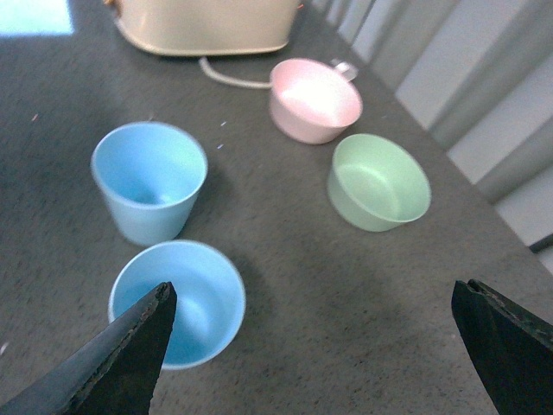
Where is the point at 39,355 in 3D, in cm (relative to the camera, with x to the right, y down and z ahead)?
(-16.4, 9.9, 23.5)

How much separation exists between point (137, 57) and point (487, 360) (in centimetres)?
46.4

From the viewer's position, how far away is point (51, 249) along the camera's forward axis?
27.3 centimetres

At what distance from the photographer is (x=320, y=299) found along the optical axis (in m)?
0.327

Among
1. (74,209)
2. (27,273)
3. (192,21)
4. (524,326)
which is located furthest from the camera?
(192,21)

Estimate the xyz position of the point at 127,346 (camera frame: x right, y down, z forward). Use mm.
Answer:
(-32, 29, 73)

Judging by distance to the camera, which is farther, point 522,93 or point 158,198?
point 522,93

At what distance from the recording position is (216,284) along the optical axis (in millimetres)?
247

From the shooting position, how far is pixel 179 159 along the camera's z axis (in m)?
0.283

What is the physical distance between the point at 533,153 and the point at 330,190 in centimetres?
29.2

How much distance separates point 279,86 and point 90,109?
223 millimetres

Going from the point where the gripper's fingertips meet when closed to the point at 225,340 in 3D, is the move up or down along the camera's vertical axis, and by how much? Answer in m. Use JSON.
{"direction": "down", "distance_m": 0.054}

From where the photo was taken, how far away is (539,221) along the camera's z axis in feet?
1.483

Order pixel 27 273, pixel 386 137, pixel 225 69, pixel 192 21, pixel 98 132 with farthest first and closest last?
pixel 386 137, pixel 225 69, pixel 192 21, pixel 98 132, pixel 27 273

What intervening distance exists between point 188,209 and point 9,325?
0.481ft

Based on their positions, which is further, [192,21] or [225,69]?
[225,69]

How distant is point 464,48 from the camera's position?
45.8cm

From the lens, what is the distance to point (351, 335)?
1.042 feet

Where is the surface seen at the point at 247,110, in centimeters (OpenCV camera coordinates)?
(-3.7, -12.8, 43.3)

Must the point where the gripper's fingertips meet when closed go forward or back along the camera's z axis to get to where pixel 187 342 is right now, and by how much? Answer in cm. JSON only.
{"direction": "forward", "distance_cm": 16.4}

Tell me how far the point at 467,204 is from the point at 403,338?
239mm

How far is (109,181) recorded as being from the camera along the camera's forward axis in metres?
0.254

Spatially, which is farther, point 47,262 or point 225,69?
point 225,69

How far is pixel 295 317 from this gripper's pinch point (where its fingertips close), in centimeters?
22.2

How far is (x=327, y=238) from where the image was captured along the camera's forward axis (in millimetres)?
367

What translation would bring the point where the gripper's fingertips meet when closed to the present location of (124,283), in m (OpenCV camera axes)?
(-0.100, 0.021, 0.107)

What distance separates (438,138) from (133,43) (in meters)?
0.465
